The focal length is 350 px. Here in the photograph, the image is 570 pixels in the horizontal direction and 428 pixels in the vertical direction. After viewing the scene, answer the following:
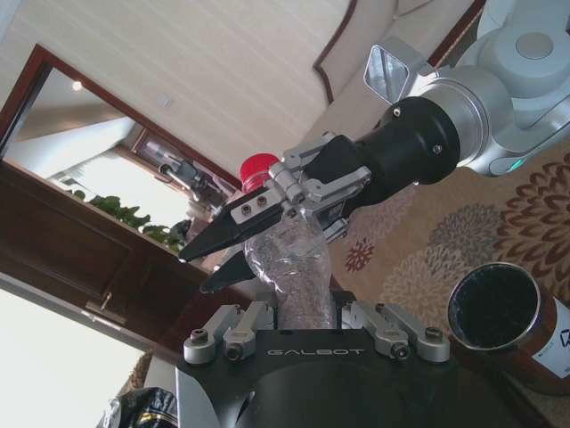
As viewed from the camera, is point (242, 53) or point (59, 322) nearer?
point (59, 322)

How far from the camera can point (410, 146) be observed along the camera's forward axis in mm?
243

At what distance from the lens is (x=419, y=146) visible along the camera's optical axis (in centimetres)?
24.4

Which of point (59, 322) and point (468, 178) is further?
point (59, 322)

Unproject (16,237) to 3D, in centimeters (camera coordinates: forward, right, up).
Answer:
(199.3, -155.3, -11.0)

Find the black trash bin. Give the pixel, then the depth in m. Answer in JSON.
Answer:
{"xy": [494, 308], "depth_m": 0.938}

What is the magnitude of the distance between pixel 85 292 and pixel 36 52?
1.49 metres

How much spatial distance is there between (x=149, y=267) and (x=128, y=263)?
0.465 ft

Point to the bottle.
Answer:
[299, 267]

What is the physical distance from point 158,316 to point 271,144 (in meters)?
1.40

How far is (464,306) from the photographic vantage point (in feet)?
3.00

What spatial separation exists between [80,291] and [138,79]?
137.9 cm

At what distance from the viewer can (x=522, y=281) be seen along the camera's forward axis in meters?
0.85

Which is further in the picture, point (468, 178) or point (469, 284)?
point (468, 178)

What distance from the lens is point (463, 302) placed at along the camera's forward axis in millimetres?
913

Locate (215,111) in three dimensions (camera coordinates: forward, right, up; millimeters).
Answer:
(2442, -496, 742)

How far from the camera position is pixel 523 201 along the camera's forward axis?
3.970 feet

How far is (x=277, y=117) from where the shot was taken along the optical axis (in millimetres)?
2516

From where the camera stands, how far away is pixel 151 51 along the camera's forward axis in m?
2.25
